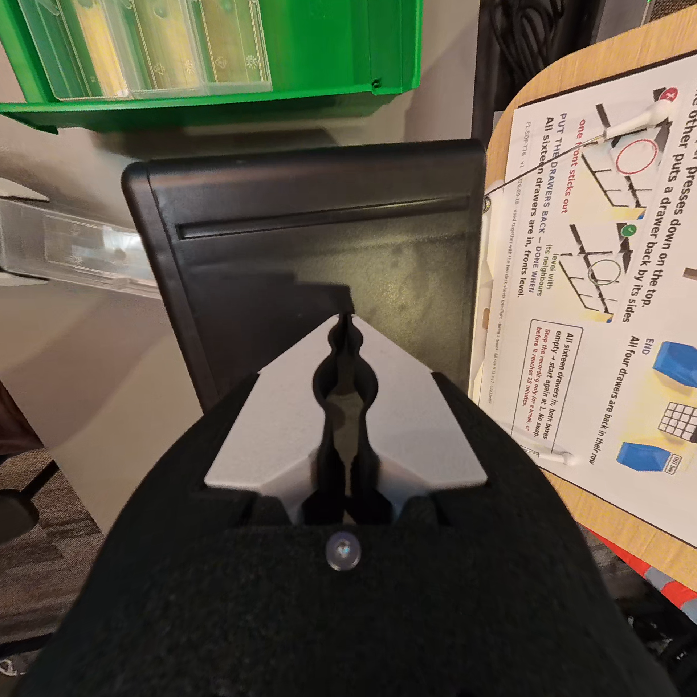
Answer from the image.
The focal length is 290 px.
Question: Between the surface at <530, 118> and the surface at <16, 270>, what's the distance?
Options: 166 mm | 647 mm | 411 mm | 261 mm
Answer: 411 mm

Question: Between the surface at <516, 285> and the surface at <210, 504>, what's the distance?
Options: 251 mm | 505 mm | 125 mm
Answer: 251 mm

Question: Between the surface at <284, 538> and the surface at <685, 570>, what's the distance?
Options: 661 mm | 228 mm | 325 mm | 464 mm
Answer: 325 mm

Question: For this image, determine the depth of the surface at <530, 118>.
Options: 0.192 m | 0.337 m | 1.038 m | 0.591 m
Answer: 0.192 m

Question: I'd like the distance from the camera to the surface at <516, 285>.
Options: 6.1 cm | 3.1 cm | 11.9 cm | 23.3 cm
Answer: 23.3 cm

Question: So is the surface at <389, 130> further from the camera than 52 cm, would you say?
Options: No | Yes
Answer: No

